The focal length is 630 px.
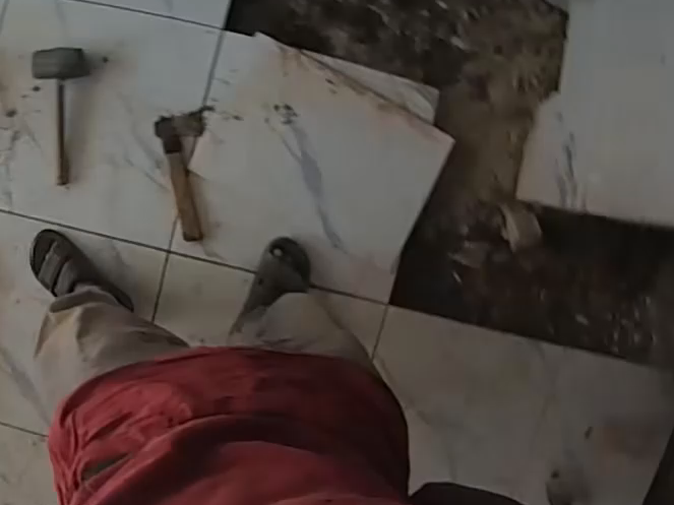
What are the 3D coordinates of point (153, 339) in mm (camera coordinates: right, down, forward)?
(-230, 111, 761)

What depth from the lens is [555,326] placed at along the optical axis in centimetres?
159.4

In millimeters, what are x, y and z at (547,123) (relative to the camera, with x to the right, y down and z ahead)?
(515, -305, 1428)

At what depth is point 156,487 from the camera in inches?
13.57

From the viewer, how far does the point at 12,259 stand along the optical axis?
130.2 centimetres

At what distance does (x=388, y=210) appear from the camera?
1.428 meters

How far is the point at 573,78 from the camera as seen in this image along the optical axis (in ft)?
4.341

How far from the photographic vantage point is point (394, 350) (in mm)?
1482

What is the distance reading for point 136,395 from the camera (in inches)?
21.64

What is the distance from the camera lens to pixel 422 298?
4.876 ft

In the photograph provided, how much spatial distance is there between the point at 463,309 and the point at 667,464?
102.3cm

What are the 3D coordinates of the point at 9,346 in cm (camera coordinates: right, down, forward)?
(-77.0, 22.8, 132.7)

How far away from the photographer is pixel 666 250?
1.644 m
